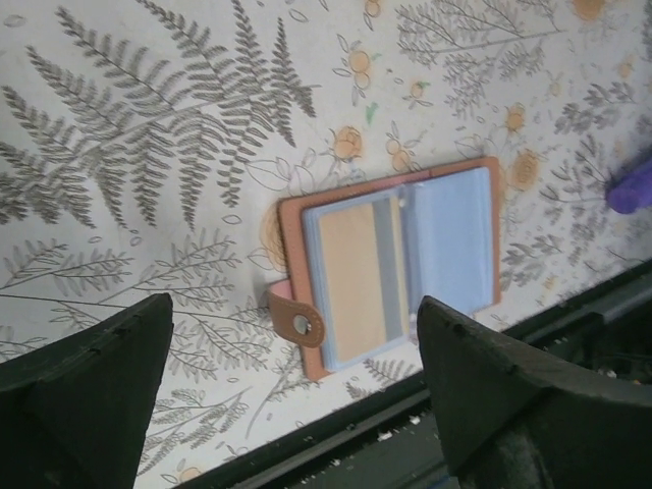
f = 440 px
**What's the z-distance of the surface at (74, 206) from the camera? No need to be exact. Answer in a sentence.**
The picture puts the surface at (74, 206) at a depth of 18 cm.

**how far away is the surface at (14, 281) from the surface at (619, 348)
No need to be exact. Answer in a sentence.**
Taking depth into account, the surface at (619, 348) and the surface at (14, 281) are 47 cm apart.

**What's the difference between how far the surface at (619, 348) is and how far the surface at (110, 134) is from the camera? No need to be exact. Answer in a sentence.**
Compared with the surface at (110, 134), the surface at (619, 348) is farther from the lens by 23 cm.

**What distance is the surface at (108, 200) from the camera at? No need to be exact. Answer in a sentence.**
The surface at (108, 200) appears at a camera distance of 18 cm.

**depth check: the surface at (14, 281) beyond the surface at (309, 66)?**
No

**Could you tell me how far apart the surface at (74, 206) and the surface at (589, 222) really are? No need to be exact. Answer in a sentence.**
From the surface at (74, 206) to the surface at (589, 222) it is 38 cm.

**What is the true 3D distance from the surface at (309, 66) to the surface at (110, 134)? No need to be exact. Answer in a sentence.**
The vector from the surface at (309, 66) to the surface at (110, 134) has a length of 10 cm.

